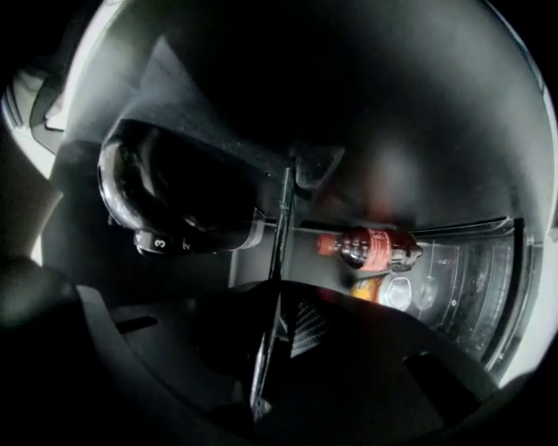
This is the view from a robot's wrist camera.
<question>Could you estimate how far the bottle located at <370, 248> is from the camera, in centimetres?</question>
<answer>13.8 cm.</answer>
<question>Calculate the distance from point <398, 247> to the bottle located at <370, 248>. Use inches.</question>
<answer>1.8 in</answer>
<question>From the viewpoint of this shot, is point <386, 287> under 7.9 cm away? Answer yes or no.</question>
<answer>No</answer>
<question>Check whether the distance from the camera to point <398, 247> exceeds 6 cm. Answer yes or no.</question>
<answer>Yes</answer>
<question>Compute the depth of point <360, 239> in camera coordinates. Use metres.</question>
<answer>It's about 0.148 m away.</answer>
